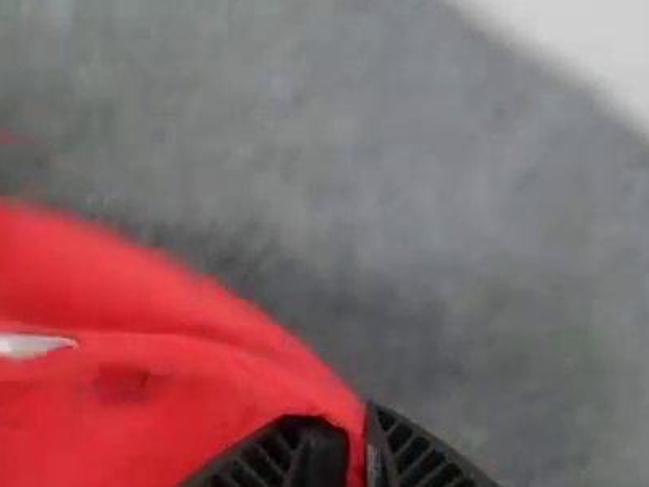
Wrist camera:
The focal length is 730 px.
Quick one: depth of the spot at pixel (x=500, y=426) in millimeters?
350
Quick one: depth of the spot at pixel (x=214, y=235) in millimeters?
340
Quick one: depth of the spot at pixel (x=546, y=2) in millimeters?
402
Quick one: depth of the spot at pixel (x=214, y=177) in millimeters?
348
